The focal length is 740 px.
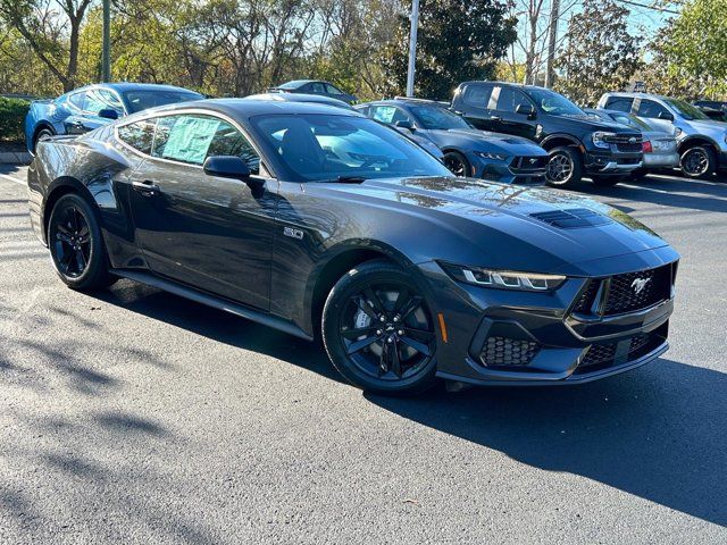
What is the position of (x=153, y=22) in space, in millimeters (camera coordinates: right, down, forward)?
(-8832, -10555, 31078)

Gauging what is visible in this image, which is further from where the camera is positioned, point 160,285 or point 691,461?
point 160,285

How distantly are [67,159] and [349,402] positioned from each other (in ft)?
10.5

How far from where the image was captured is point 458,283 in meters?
3.55

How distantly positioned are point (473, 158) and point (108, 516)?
8956 mm

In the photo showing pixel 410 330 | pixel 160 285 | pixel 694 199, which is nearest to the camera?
pixel 410 330

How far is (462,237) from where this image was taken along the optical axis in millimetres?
3627

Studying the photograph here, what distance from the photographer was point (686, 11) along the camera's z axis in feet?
72.0

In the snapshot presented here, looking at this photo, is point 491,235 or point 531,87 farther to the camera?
point 531,87

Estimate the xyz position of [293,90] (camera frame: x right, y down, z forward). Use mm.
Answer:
(-2311, -6030, 24391)

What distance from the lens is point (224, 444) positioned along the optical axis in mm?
3406

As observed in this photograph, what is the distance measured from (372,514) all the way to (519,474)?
0.75 meters

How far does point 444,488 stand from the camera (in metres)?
3.10

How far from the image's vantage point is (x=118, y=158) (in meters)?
5.29

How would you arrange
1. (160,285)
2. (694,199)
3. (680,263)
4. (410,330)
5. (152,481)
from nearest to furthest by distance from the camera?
(152,481), (410,330), (160,285), (680,263), (694,199)

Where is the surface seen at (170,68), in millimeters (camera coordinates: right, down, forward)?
(-9440, -9997, 36156)

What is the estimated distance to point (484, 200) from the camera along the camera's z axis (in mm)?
4164

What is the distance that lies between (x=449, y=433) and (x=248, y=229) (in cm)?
170

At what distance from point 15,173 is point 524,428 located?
10.9 metres

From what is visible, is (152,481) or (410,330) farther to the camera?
(410,330)

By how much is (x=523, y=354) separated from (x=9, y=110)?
13124mm

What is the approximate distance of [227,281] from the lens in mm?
4547

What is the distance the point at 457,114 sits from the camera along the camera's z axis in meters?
12.9
